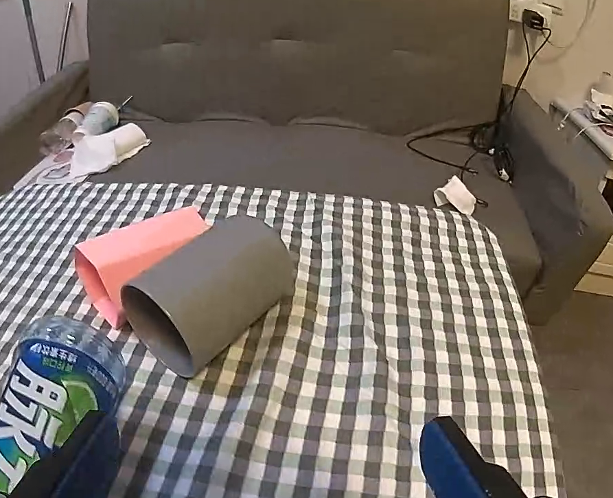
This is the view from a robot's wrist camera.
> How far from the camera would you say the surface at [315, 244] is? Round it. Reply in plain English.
The surface at [315, 244] appears at a camera distance of 37cm.
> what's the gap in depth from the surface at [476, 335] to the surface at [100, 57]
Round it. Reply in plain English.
Taking the surface at [476, 335] as the reference, the surface at [100, 57] is farther away by 75cm.
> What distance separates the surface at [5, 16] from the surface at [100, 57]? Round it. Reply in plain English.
Measured point to point, the surface at [5, 16] and the surface at [100, 57] are 52cm apart.
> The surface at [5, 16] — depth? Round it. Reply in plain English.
The surface at [5, 16] has a depth from the camera of 105cm.
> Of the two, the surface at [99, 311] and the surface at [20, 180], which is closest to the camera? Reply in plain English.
Of the surface at [99, 311] and the surface at [20, 180], the shallower in depth is the surface at [99, 311].
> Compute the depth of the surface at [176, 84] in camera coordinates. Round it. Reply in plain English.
The distance between the lens and the surface at [176, 84] is 108cm.
